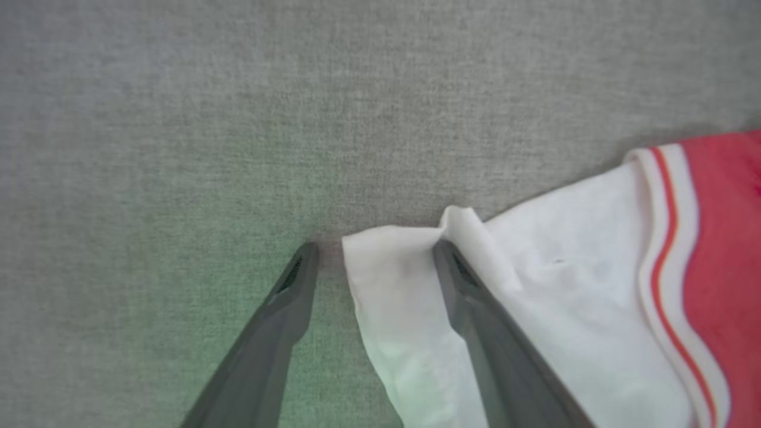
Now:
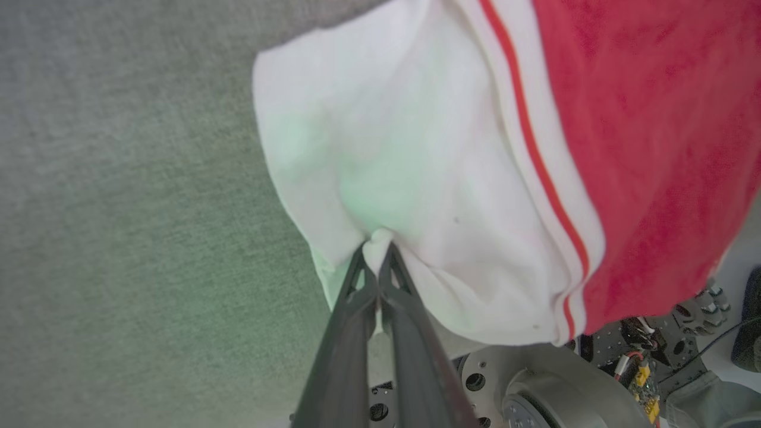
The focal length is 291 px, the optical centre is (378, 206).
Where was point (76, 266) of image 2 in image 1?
out of view
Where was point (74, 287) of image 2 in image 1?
out of view
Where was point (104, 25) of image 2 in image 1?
out of view
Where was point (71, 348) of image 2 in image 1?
out of view
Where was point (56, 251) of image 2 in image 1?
out of view
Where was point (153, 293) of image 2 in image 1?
out of view
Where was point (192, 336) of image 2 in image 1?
out of view
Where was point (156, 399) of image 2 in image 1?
out of view
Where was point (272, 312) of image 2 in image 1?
out of view
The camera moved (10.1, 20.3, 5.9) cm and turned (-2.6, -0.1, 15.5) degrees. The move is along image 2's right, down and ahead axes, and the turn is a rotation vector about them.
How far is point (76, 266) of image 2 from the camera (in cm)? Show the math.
Same point in image 1: out of view, so can't triangulate
Estimated depth ~ 8.8 cm
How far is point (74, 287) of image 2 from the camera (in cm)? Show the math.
Same point in image 1: out of view, so can't triangulate
Estimated depth ~ 9.0 cm
